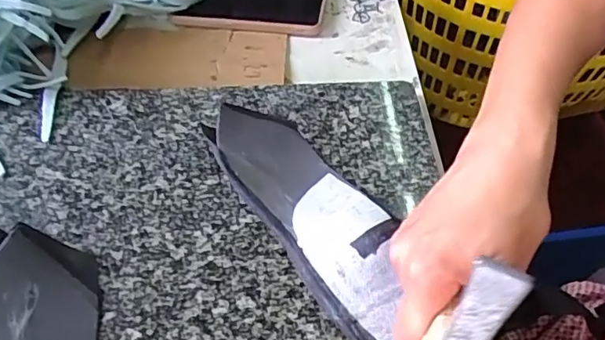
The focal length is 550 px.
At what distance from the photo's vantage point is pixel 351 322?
334mm

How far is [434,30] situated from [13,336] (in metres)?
0.634

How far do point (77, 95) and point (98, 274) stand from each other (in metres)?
0.191

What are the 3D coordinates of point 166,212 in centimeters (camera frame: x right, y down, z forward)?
(-9.9, 3.1, 40.4)

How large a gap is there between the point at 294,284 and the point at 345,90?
0.201 meters

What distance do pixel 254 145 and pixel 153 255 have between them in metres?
0.110

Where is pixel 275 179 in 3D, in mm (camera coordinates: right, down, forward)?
(-20, 7, 410)

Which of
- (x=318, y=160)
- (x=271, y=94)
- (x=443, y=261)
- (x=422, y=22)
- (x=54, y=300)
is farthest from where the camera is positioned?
(x=422, y=22)

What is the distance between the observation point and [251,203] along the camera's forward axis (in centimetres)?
39.9

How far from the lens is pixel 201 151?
444 millimetres

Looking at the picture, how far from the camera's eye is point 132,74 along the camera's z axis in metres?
0.541

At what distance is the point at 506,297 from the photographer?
212mm

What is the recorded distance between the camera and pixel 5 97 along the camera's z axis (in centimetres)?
47.9

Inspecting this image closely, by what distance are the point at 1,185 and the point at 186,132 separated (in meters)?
0.141

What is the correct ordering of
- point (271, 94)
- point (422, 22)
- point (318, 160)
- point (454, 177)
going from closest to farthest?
point (454, 177) < point (318, 160) < point (271, 94) < point (422, 22)

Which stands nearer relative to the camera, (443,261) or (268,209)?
(443,261)

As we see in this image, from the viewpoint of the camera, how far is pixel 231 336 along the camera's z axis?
0.341 metres

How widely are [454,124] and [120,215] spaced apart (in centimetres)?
63.5

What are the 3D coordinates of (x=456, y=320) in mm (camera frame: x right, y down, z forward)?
(63, 61, 222)

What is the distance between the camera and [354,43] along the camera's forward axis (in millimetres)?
571

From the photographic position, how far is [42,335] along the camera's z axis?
326mm

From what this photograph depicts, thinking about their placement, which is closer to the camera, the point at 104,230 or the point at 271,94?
the point at 104,230

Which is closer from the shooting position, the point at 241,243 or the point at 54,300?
the point at 54,300
